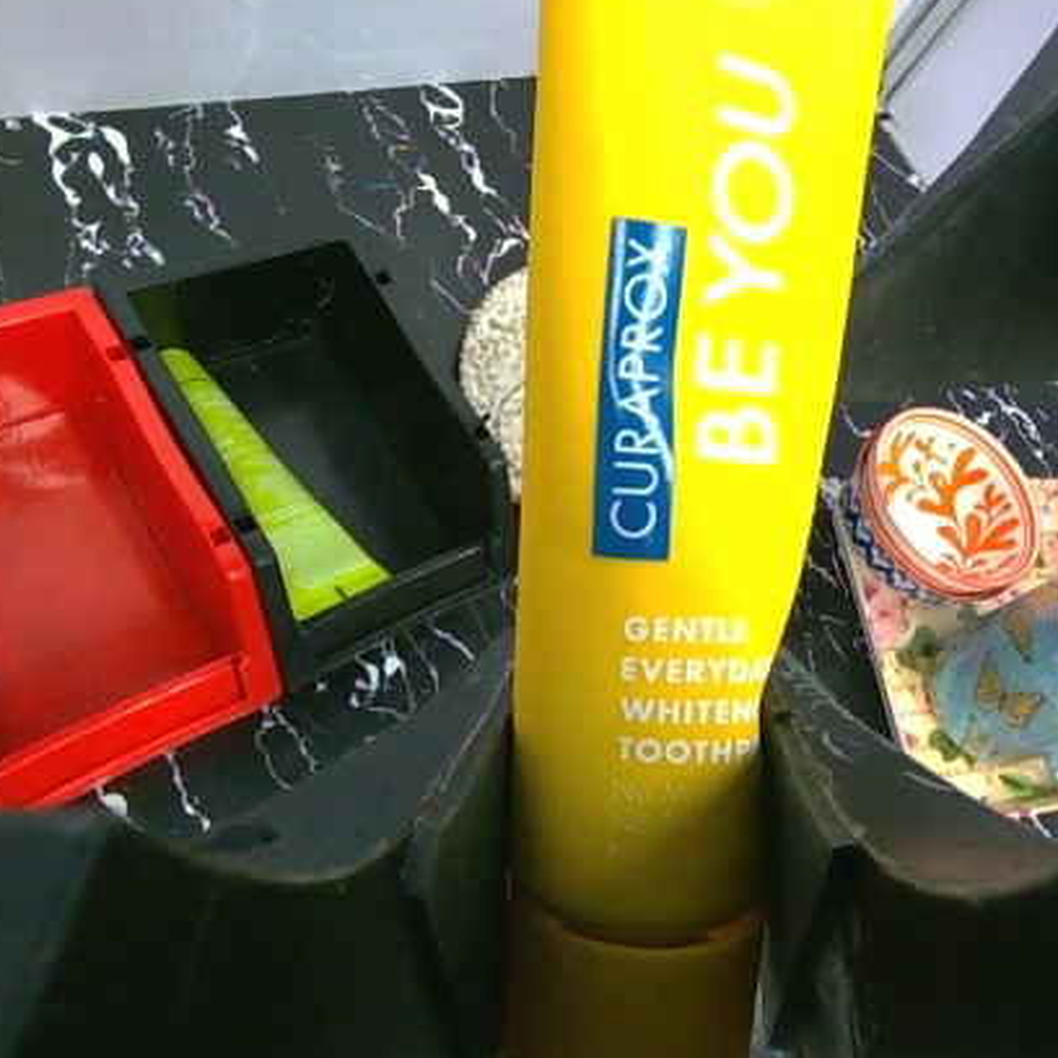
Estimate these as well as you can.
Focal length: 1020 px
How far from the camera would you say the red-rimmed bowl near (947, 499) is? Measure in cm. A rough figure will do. 62cm
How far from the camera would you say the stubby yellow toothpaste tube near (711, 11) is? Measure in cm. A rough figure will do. 9cm
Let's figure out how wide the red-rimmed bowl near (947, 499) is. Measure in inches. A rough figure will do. 5in
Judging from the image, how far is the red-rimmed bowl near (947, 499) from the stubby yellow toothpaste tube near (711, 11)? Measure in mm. 563mm
